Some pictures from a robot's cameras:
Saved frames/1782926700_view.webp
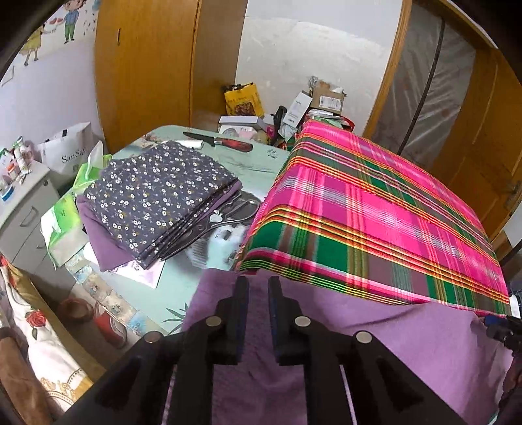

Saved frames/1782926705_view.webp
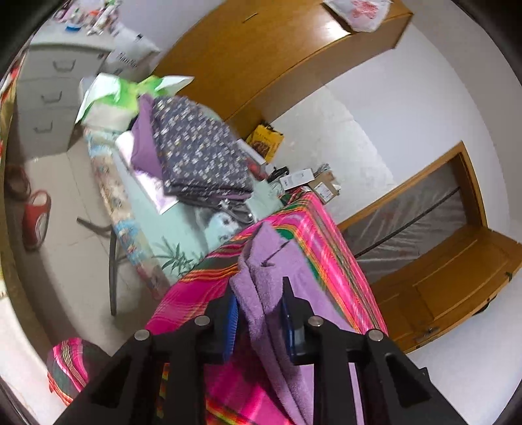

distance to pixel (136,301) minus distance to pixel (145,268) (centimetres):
45
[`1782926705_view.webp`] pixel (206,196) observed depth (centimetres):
38
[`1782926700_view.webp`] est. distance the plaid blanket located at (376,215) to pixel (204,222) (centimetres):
28
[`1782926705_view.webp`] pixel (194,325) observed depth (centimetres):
7
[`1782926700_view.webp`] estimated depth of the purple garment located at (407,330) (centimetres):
12
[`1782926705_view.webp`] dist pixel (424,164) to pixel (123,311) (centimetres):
205
